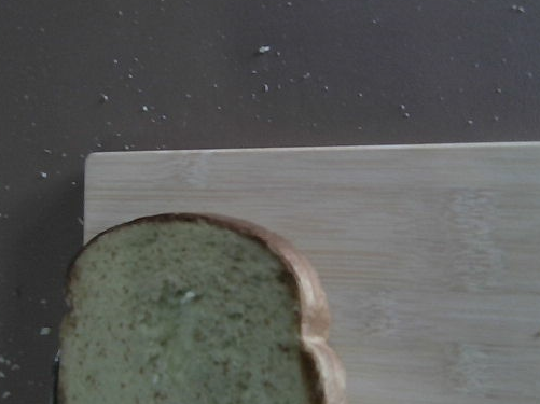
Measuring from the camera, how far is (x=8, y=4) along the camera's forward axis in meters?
0.254

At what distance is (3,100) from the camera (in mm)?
252

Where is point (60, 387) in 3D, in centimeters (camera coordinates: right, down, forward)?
(-7.3, 6.5, 17.2)

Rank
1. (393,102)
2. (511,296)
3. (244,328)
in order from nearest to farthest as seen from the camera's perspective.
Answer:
(244,328)
(511,296)
(393,102)

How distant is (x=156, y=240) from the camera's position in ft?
0.535

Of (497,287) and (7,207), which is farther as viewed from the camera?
(7,207)

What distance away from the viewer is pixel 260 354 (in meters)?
0.148

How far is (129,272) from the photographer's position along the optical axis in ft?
0.542

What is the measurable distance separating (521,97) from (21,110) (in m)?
0.231

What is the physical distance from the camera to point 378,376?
0.187 m

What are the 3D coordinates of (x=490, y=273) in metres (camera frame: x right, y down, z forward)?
(0.081, 0.026, 0.183)

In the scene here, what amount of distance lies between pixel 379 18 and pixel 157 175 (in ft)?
0.380

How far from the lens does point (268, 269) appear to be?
150mm

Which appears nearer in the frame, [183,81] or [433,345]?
[433,345]

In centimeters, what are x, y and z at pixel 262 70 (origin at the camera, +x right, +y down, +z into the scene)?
(-0.3, -5.9, 22.5)

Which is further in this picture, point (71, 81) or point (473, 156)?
point (71, 81)

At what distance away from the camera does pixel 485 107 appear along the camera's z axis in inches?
8.08

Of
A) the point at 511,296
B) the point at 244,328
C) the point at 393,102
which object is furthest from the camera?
the point at 393,102

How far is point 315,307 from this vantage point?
15.0 cm

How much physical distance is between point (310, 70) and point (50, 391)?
197mm

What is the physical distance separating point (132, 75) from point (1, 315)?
0.451ft

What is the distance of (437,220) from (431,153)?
25 mm

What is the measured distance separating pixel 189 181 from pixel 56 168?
8.0 centimetres
